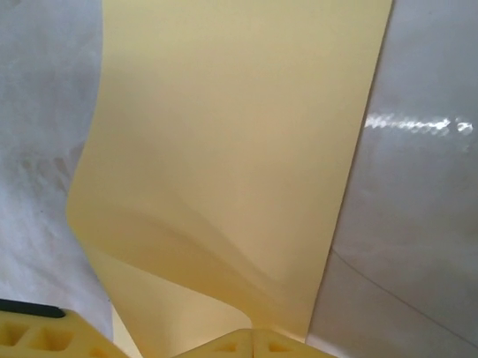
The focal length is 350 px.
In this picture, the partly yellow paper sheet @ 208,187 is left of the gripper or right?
left
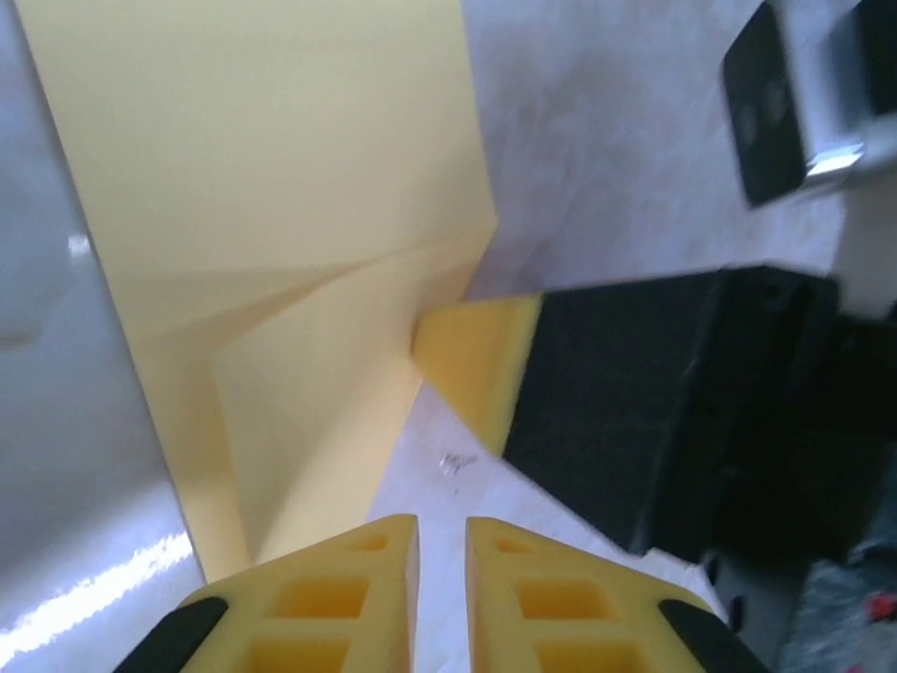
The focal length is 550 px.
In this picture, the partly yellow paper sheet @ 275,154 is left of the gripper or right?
left
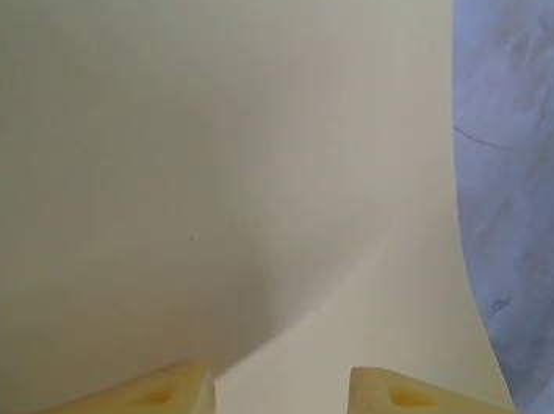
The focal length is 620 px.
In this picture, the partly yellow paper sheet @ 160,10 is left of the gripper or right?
left
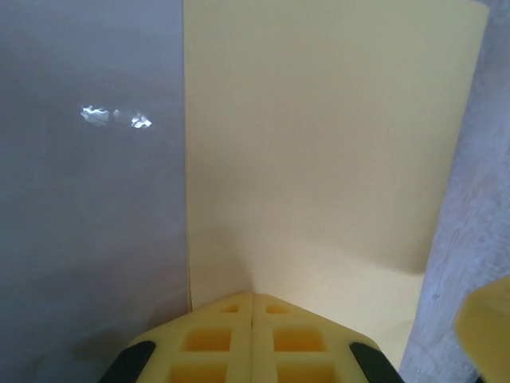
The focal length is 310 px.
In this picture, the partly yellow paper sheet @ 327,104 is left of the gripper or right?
right
